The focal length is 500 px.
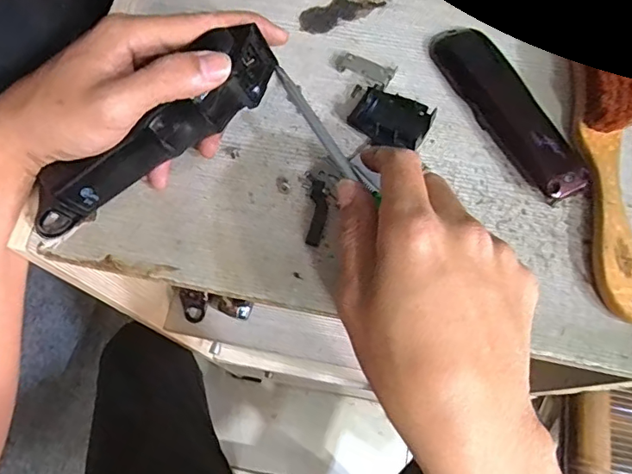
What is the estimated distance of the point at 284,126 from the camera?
34.5cm

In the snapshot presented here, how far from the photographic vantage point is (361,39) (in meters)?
0.37

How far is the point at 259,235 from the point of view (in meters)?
0.32

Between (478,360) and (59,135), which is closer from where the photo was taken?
(478,360)

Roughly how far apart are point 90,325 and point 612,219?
2.589 feet

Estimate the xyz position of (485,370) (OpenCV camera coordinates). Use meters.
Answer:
(0.070, 0.055, 0.204)

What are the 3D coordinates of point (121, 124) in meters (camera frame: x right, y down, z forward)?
(-0.105, -0.061, 0.269)

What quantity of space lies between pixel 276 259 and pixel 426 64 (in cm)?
18.0

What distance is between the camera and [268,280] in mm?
309

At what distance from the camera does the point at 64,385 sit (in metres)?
0.80

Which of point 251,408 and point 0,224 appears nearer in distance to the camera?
point 0,224

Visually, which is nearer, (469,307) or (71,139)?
(469,307)

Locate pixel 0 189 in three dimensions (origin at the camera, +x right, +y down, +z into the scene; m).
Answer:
(-0.181, -0.027, 0.286)

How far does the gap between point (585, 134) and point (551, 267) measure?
91 millimetres

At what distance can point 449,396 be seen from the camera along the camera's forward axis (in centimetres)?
19.9

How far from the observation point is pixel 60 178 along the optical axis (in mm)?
293

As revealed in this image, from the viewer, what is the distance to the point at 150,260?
0.32 m

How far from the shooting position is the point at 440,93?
350 millimetres

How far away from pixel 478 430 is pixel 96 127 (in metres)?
0.23

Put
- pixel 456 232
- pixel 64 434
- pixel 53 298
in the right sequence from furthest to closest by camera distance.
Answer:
pixel 64 434 > pixel 53 298 > pixel 456 232

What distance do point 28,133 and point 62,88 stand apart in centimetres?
3.3

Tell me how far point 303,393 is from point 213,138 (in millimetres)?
928

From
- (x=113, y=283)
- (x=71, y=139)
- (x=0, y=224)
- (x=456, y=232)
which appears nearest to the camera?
(x=456, y=232)
